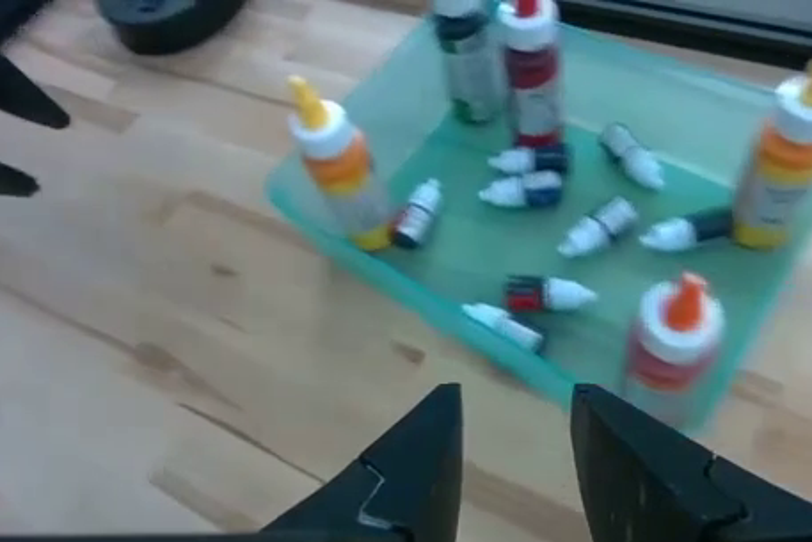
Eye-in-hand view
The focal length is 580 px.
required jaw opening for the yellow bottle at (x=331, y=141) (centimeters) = 3
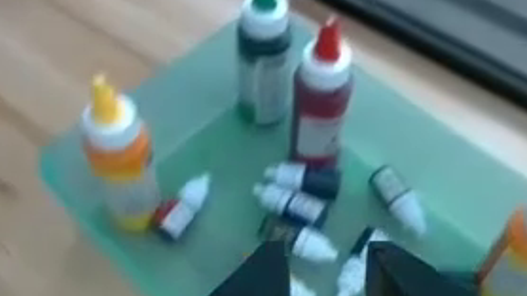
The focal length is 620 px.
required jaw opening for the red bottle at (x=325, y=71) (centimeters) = 3
